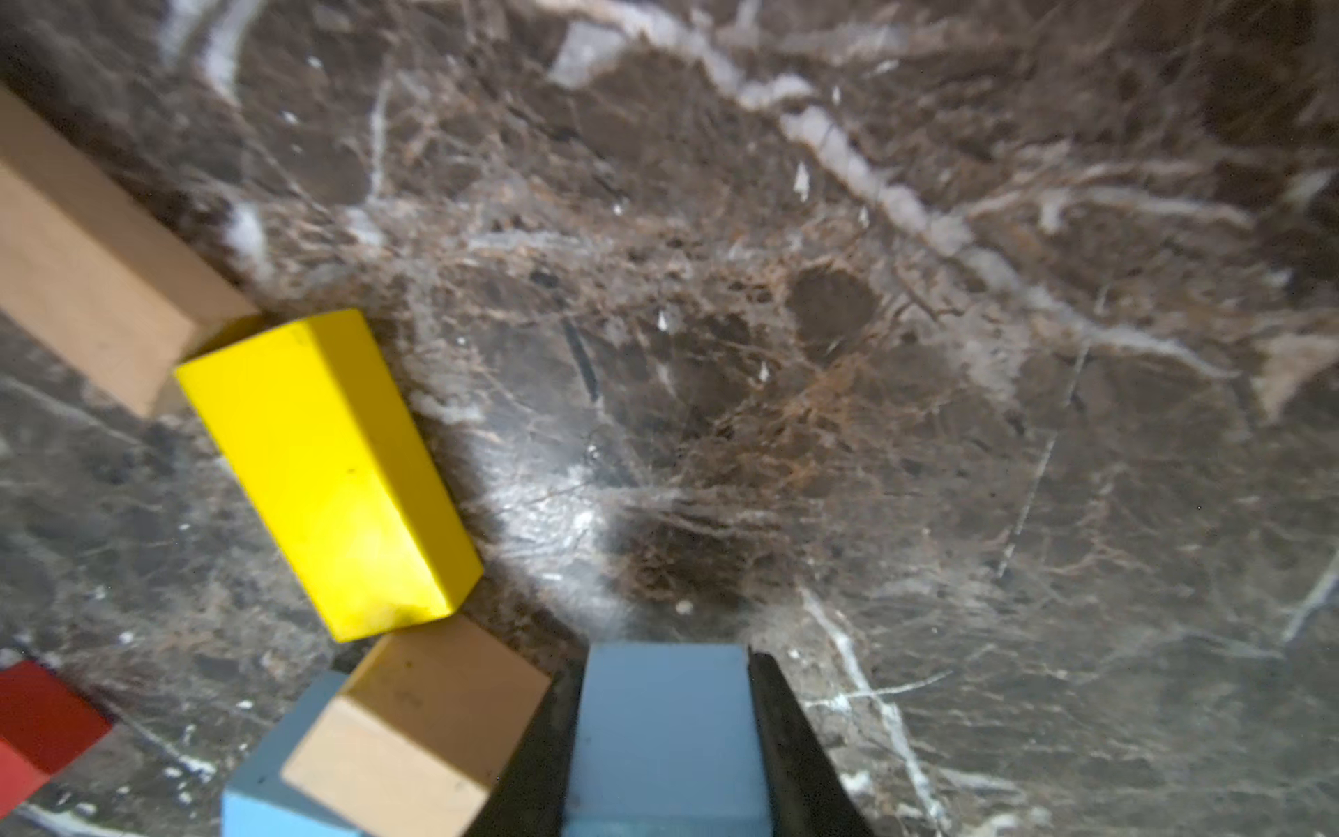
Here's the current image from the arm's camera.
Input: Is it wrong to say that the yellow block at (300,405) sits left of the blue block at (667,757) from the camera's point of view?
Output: no
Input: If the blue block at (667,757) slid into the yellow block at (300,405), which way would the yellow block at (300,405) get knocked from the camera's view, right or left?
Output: left
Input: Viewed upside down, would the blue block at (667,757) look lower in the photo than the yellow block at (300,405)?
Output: no
